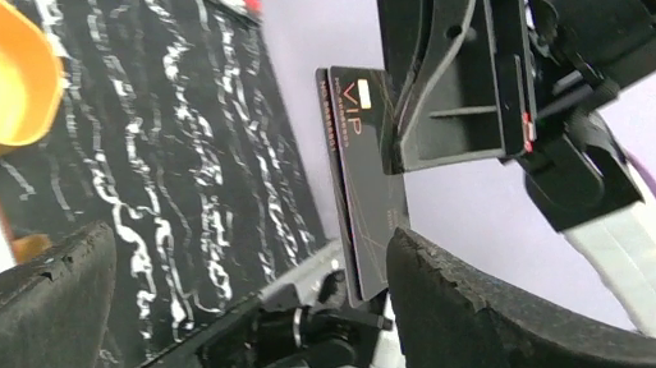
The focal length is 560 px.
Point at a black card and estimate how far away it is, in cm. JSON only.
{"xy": [359, 115], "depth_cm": 21.1}
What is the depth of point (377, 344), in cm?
49.4
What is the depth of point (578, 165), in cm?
34.1
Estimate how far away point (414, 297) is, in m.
0.12
